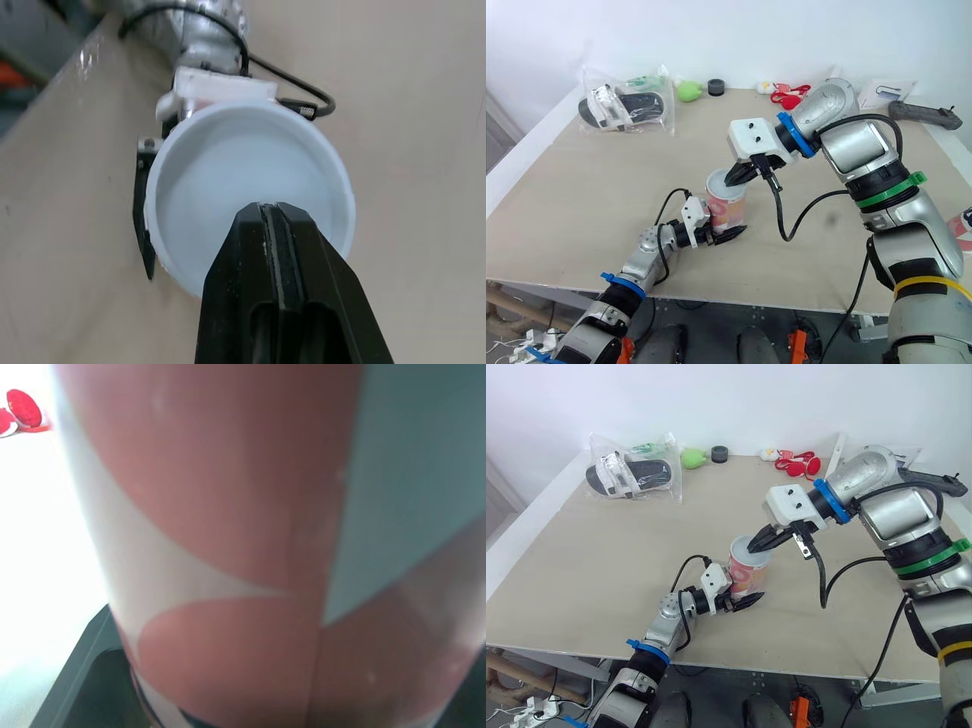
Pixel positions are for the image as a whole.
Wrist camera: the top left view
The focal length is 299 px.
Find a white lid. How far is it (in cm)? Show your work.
Position in the image: (250, 190)
Opposite edges: (147, 216), (343, 164)
Span in the image = sqrt((343 - 147)^2 + (216 - 164)^2) = 203 px
Actual span ≈ 6.7 cm
Depth = focal length * actual span / span in the image = 299 * 6.7 / 203 = 9.9 cm
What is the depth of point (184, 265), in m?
0.096
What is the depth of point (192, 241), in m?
0.101
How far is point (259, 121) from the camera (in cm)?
9.9
